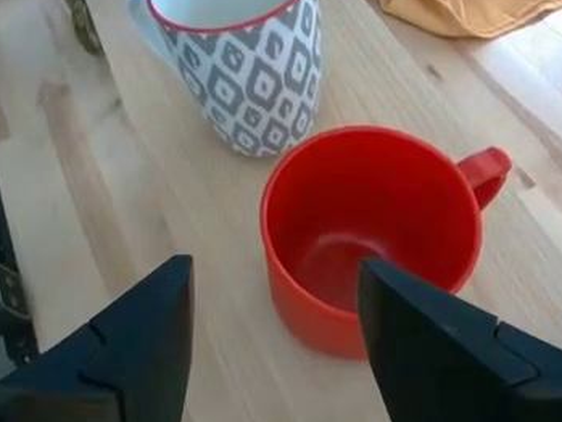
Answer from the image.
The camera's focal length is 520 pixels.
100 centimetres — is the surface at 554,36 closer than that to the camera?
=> yes
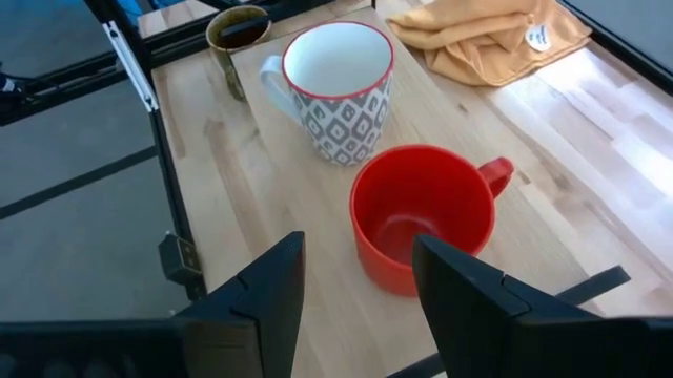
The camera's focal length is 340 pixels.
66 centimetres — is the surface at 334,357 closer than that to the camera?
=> yes
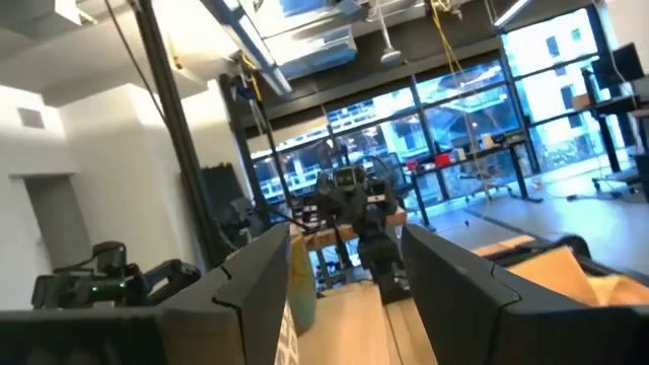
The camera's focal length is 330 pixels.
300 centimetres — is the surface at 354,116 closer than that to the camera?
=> no
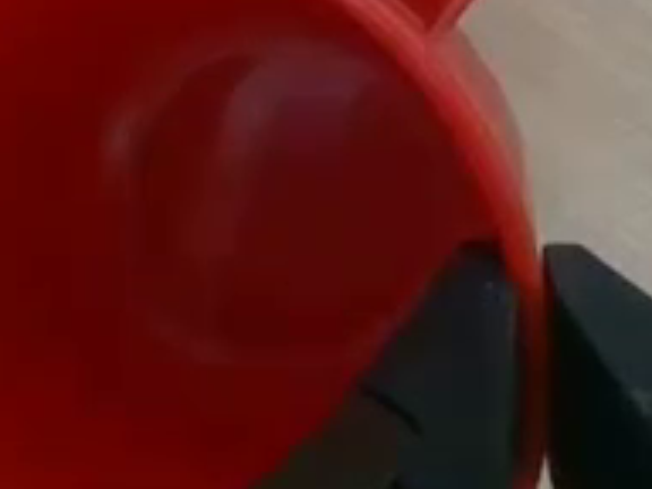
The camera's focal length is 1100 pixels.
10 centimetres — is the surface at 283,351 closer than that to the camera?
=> no
